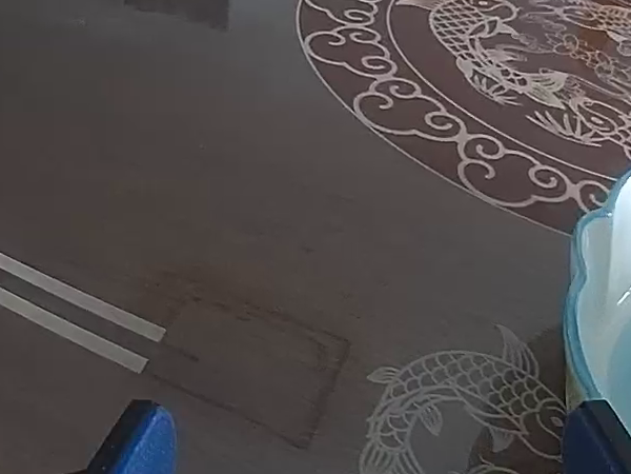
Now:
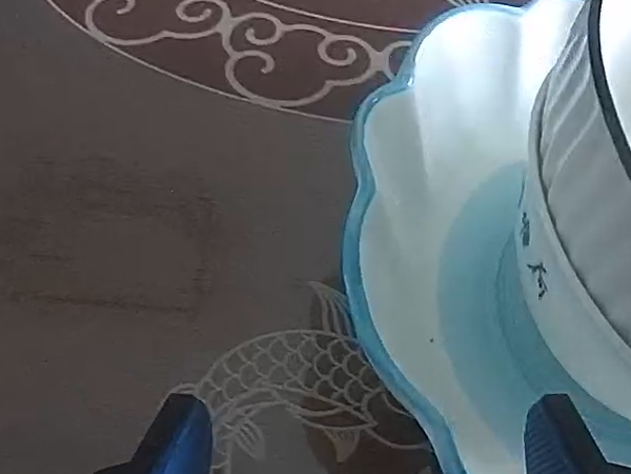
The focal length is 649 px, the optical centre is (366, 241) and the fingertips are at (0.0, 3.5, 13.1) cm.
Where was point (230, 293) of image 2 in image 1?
[439, 316]
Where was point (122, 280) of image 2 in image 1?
[359, 286]
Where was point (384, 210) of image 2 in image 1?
[587, 297]
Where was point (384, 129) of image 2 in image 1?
[594, 240]
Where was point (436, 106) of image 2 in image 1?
[628, 233]
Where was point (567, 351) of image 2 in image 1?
out of view
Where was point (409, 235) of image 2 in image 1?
[594, 321]
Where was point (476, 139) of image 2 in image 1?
out of view
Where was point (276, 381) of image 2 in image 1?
[459, 384]
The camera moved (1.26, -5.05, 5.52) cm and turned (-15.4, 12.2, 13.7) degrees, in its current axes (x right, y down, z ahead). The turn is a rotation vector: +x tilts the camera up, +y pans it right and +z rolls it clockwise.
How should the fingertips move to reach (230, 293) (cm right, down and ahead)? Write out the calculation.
In image 1: (439, 316)
Lens distortion: small
Corrected for the turn = (439, 316) rotated by (15.4, -12.2, -13.7) degrees = (295, 139)
Disparity in y = 139 - 293 = -154 px
Pixels from centre = 139 - 241 = -102 px
Depth = (focal length * move down - pixels from centre * move ahead) / disparity = (649 * (-5.05) - (-102) * 5.52) / (-154) = (-3277.45 - (-563.04)) / (-154) = -2714.41 / (-154) = 17.6 cm
Right of the camera = (x - centre x) * depth / focal length = (230 - 366) * 17.6 / 649 = -3.7 cm
Down from the camera = (y - centre y) * depth / focal length = (293 - 241) * 17.6 / 649 = 1.4 cm
From the fingertips = (right, down, depth) - fingertips = (-3.7, 1.4, 17.6) - (0.0, 3.5, 13.1) = (-3.7, -2.1, 4.5) cm
If I closed now, would that point be between the fingertips? no
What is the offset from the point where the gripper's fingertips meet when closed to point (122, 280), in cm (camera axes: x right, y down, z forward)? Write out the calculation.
In image 1: (359, 286)
Lens distortion: noticeable, but triangulation still works here
Corrected for the turn = (359, 286) rotated by (15.4, -12.2, -13.7) degrees = (207, 127)
Disparity in y = 127 - 280 = -153 px
Pixels from centre = 127 - 241 = -114 px
Depth = (focal length * move down - pixels from centre * move ahead) / disparity = (649 * (-5.05) - (-114) * 5.52) / (-153) = (-3277.45 - (-629.28)) / (-153) = -2648.17 / (-153) = 17.3 cm
Right of the camera: about -6.9 cm
Down from the camera: about 1.1 cm
From the fingertips = (right, down, depth) - fingertips = (-6.9, 1.1, 17.3) - (0.0, 3.5, 13.1) = (-6.9, -2.4, 4.2) cm
If I closed now, would that point be between the fingertips? no
